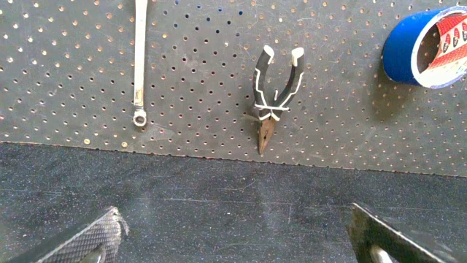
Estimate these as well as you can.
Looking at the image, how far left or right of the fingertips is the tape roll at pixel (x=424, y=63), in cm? right 26.6cm
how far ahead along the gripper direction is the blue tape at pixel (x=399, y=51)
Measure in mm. 247mm
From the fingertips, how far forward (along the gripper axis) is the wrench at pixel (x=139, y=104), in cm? 23.7cm
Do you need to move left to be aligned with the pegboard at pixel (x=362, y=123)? no
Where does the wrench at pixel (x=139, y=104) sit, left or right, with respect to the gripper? left
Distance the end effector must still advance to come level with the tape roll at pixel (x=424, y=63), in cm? 27.3cm
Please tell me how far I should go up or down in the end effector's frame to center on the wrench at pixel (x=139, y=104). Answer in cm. down 3.7cm
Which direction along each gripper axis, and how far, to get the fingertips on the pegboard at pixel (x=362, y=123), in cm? right 20.1cm, down 7.6cm and forward 27.1cm
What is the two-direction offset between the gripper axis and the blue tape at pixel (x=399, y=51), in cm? right 20.9cm and up 3.5cm
